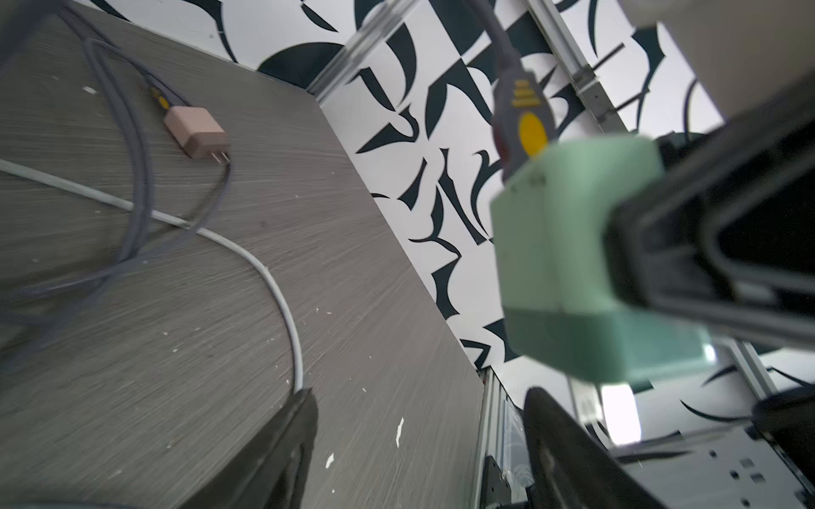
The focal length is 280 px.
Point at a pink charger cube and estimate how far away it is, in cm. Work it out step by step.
Pixel: (197, 132)
Edge pixels: (181, 148), (215, 119)
Apparent size = sqrt((215 - 181)^2 + (148 - 119)^2) = 45 px
True size ≈ 4.6 cm
Depth = focal length * true size / apparent size = 280 * 4.6 / 45 = 28.6 cm
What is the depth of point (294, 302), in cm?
32.9
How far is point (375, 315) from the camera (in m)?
0.447
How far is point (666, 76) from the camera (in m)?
0.482
